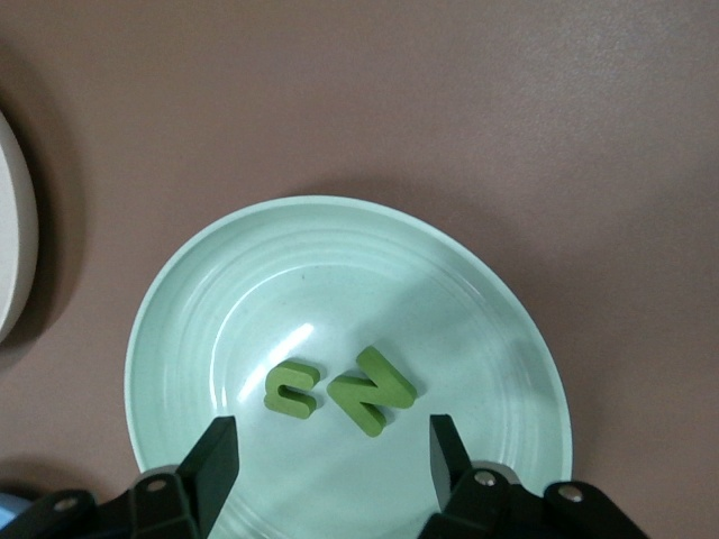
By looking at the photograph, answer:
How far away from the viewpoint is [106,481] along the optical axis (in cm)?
26.1

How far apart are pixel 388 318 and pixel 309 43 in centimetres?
13.2

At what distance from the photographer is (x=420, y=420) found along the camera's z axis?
0.707ft

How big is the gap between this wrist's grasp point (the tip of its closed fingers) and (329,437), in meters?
0.069

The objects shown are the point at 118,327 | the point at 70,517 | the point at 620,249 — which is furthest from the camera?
the point at 118,327

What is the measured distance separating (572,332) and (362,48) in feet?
0.530

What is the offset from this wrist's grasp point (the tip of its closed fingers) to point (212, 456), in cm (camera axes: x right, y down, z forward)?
(-3.3, -0.5, -3.7)

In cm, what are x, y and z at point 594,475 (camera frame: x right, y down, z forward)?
(11.2, 9.8, 20.7)

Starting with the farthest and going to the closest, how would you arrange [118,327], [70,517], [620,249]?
[118,327], [620,249], [70,517]

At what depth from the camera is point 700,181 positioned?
0.590 feet

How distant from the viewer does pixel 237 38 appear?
20.3 centimetres

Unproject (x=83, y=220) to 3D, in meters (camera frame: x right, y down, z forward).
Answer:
(-0.151, -0.027, 0.233)

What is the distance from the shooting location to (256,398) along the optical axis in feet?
0.755

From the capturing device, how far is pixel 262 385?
229mm

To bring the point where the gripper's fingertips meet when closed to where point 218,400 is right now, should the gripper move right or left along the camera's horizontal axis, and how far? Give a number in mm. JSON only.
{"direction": "left", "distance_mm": 66}

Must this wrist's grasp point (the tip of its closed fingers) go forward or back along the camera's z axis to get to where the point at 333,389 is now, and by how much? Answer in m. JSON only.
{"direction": "forward", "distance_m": 0.047}

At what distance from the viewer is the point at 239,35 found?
20.3cm

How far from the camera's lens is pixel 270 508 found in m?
0.236

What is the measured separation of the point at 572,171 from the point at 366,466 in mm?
175

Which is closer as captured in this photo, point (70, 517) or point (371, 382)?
point (70, 517)

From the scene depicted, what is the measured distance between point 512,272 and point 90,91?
0.229m

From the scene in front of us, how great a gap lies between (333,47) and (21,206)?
18.5 cm

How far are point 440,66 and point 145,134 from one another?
14.9 cm

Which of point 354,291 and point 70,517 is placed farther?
point 354,291

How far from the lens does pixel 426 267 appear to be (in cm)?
19.4

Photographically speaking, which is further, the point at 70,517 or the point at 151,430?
the point at 151,430

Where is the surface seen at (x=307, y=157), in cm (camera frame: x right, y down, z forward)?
(-2.6, -5.4, 20.7)
